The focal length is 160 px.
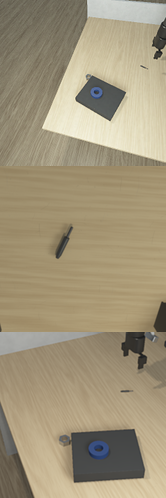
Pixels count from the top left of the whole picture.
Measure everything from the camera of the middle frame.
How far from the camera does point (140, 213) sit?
0.796 feet

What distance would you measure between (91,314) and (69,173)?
0.25m

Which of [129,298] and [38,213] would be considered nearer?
[38,213]

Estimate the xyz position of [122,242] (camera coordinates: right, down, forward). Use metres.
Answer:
(0.061, -0.011, 0.258)

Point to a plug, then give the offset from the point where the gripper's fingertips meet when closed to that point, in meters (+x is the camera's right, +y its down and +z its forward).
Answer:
[63, 244], offset (-0.026, -0.049, 0.136)

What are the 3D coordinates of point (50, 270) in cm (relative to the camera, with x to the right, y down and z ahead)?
(-5.4, 3.7, 26.4)

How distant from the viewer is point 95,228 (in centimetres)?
24.2

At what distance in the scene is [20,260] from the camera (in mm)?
248

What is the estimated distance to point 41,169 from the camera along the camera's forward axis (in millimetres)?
198

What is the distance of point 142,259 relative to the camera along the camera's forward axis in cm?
27.7

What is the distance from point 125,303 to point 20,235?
229 mm

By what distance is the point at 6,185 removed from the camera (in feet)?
0.66

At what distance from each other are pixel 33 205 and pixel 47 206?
0.02 meters

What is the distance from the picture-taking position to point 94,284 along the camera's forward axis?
0.29 metres

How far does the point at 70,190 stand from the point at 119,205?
71mm

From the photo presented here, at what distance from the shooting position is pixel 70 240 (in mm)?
245
